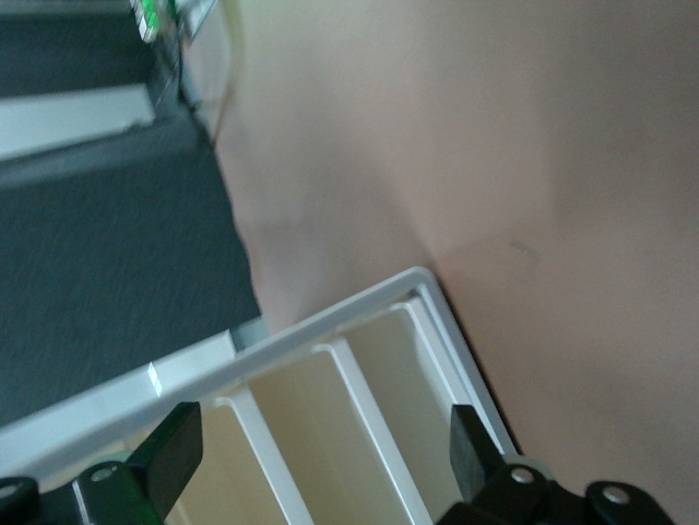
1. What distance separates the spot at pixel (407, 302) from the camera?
The depth is 301 millimetres.
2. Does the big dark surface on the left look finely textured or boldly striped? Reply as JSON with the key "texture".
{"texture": "finely textured"}
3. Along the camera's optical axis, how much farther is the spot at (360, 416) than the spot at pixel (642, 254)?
The spot at (360, 416) sits 78 millimetres further back.
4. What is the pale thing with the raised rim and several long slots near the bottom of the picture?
It looks like a white organizer tray with dividers.
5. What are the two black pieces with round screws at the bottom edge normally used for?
Gripping and holding objects
